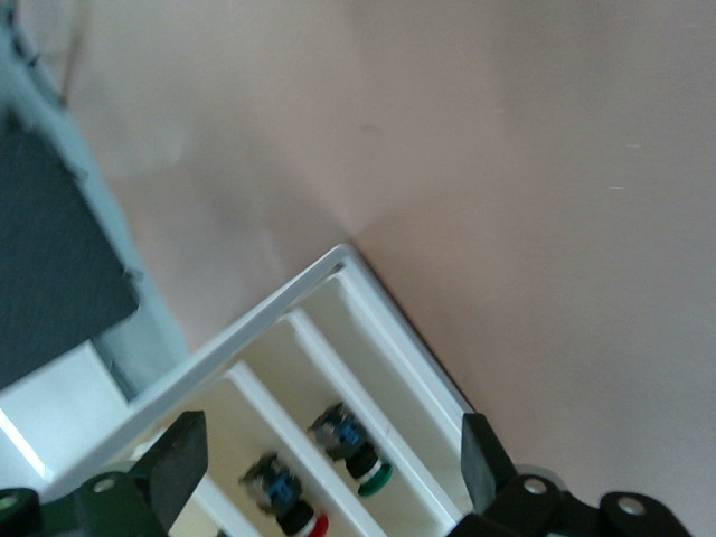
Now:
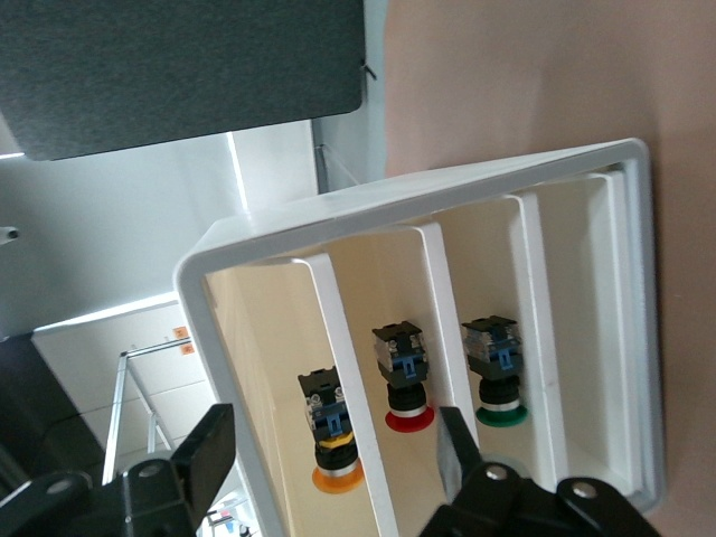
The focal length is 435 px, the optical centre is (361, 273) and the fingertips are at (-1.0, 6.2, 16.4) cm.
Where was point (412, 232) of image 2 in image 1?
[225, 379]
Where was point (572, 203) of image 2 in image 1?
[329, 300]
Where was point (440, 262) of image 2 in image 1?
[261, 390]
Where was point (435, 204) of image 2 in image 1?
[230, 349]
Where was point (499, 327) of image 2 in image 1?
[333, 414]
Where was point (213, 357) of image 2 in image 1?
out of view
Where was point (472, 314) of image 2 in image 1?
[310, 417]
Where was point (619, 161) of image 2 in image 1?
[338, 262]
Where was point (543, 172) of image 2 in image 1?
[293, 292]
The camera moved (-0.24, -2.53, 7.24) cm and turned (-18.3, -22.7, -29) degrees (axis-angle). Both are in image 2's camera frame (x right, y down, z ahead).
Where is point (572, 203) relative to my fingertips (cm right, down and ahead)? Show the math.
In image 1: (329, 300)
Lens distortion: small
With the camera's turn undone = (329, 300) rotated by (18.3, 22.7, 29) degrees = (529, 186)
Parallax in x = 529 − 572 = -43 px
Pixels from centre = 529 − 361 = 168 px
Depth = (focal length × move right − pixels from centre × move ahead) ÷ parallax = (435 × (-0.24) − 168 × 7.24) ÷ (-43) = (-104.4 − 1216.32) ÷ (-43) = -1320.72 ÷ (-43) = 30.7 cm
Right of the camera = (x − centre x) × depth ÷ focal length = (572 − 361) × 30.7 ÷ 435 = 14.9 cm
Down from the camera = (y − centre y) × depth ÷ focal length = (203 − 273) × 30.7 ÷ 435 = -4.9 cm
Offset = (right, down, depth) − fingertips = (14.9, -4.9, 30.7) − (-1.0, 6.2, 16.4) = (15.9, -11.1, 14.3) cm
Would the fingertips close on that exact spot? no
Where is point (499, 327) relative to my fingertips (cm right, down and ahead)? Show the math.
In image 1: (333, 414)
Lens distortion: small
With the camera's turn undone = (333, 414) rotated by (18.3, 22.7, 29) degrees = (471, 289)
Parallax in y = 289 − 327 = -38 px
Pixels from centre = 289 − 273 = 16 px
Depth = (focal length × move down − pixels from centre × move ahead) ÷ parallax = (435 × (-2.53) − 16 × 7.24) ÷ (-38) = (-1100.55 − 115.84) ÷ (-38) = -1216.39 ÷ (-38) = 32.0 cm
Right of the camera = (x − centre x) × depth ÷ focal length = (499 − 361) × 32.0 ÷ 435 = 10.2 cm
Down from the camera = (y − centre y) × depth ÷ focal length = (327 − 273) × 32.0 ÷ 435 = 4.0 cm
Offset = (right, down, depth) − fingertips = (10.2, 4.0, 32.0) − (-1.0, 6.2, 16.4) = (11.2, -2.2, 15.6) cm
Would the fingertips close on that exact spot? no
